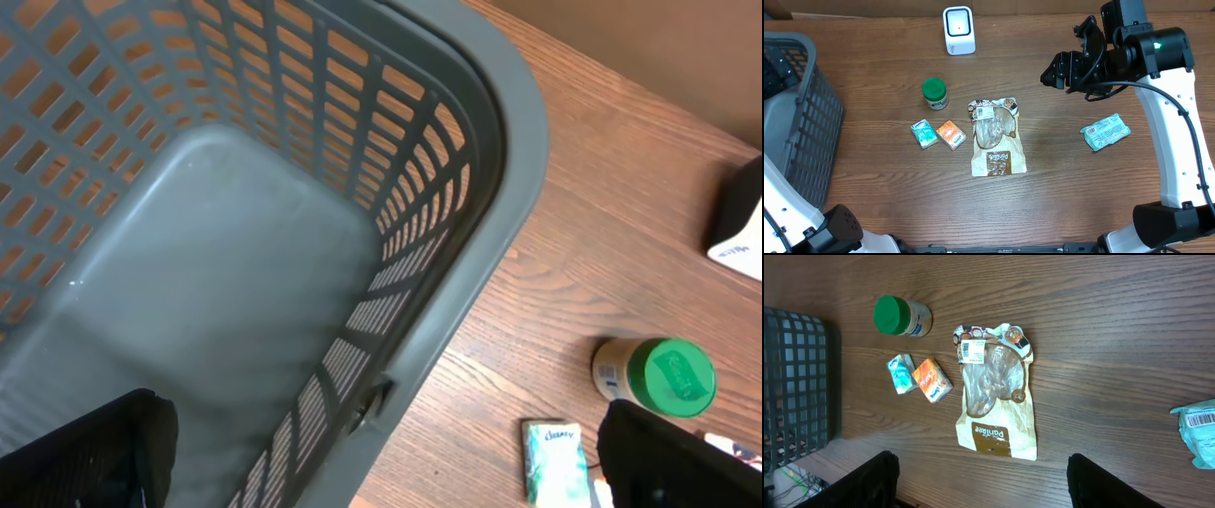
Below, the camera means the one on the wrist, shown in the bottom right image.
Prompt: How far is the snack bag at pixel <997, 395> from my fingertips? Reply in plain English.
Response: I estimate 27.7 cm.

